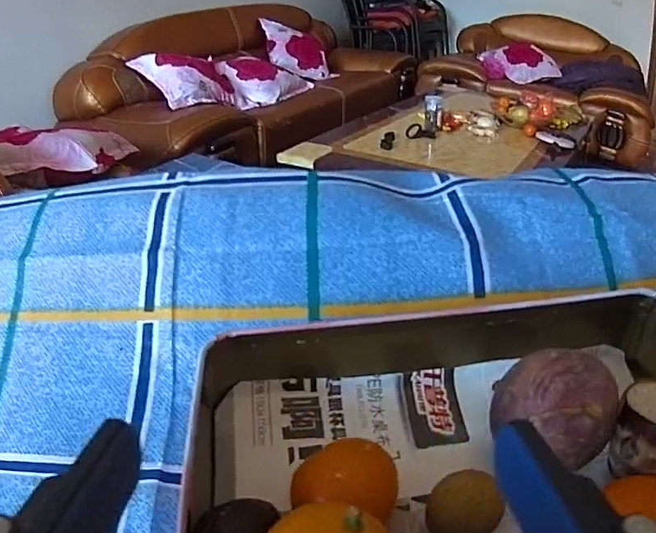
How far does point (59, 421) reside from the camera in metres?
0.20

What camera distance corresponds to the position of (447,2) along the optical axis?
3.71 m

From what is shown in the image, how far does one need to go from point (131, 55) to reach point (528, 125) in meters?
1.84

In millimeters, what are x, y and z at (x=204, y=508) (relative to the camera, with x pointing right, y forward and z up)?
(-39, 141, -76)

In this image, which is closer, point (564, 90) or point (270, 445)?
point (270, 445)

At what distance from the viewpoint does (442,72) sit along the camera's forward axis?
10.199ft

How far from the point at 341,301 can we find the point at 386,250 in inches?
1.35

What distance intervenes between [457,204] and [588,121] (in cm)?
211.4

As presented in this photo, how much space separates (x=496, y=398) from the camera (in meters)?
0.17

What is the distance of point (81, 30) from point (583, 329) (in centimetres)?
268.5

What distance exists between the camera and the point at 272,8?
298.9 cm

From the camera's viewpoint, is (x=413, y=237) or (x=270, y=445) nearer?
(x=270, y=445)

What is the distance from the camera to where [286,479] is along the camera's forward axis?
177 millimetres

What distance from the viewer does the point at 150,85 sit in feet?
6.85

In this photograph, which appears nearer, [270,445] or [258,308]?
[270,445]

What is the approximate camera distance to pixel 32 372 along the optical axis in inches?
8.28

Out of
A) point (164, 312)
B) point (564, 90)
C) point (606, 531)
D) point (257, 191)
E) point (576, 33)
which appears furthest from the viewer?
point (576, 33)

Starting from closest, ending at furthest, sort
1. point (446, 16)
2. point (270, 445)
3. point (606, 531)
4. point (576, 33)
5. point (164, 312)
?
point (606, 531) → point (270, 445) → point (164, 312) → point (576, 33) → point (446, 16)

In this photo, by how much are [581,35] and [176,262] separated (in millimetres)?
3777

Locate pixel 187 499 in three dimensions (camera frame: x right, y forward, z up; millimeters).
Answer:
(-38, 122, -64)

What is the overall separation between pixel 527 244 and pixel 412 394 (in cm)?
10.6

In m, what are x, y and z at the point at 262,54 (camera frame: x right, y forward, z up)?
(-0.380, 2.766, 1.267)

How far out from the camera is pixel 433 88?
3095 millimetres
